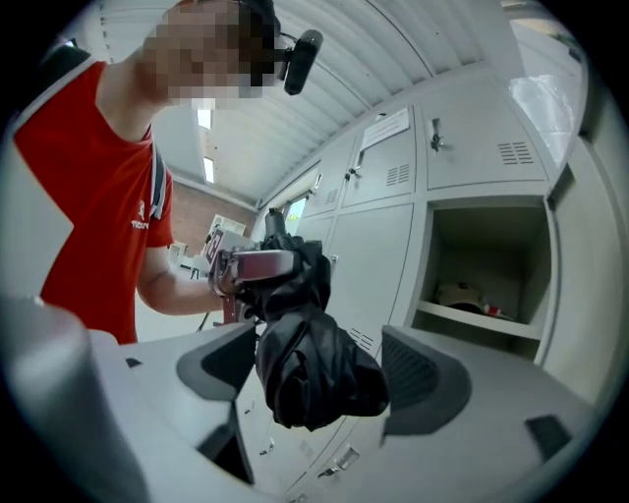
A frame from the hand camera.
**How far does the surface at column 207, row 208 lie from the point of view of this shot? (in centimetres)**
380.6 cm.

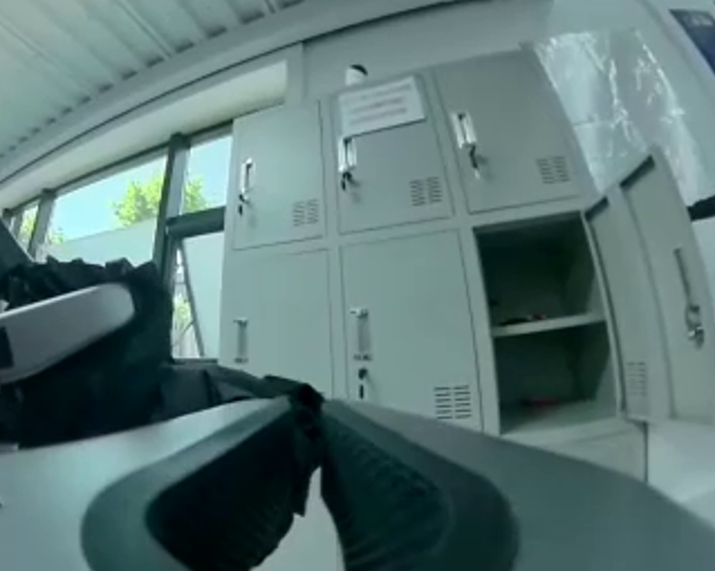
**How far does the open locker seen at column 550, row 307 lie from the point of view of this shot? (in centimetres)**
100.1 cm.

